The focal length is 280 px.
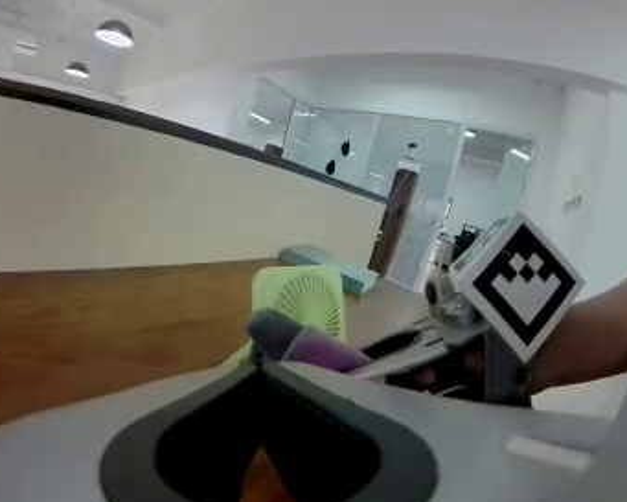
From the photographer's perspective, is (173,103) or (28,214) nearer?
(28,214)

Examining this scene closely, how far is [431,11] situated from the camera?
1.760m

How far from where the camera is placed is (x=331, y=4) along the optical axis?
220.4 cm

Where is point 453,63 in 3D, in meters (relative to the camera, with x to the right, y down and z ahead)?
(1.131, -1.406, 1.820)

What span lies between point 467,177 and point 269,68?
306.0 centimetres

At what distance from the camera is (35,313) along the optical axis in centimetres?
23.4

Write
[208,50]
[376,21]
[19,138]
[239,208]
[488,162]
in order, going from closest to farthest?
1. [19,138]
2. [239,208]
3. [376,21]
4. [208,50]
5. [488,162]

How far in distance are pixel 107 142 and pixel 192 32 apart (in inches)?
182.44

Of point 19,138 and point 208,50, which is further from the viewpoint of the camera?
point 208,50

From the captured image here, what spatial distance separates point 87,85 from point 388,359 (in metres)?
5.956

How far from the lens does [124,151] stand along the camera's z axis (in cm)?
36.4

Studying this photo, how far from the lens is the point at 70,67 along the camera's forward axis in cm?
304.0

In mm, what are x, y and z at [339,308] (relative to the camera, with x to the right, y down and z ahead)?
(31, 66, 325)

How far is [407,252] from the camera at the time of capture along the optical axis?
3901mm

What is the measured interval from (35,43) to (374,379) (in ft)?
19.758

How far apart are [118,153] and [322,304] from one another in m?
0.387

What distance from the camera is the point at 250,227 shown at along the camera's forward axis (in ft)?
2.245

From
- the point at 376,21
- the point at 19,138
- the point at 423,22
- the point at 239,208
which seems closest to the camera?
the point at 19,138

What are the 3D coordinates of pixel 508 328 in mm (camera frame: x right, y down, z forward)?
(112, 44, 146)

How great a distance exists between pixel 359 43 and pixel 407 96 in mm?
1710

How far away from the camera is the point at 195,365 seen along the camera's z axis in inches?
11.42

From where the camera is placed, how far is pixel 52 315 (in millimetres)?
247
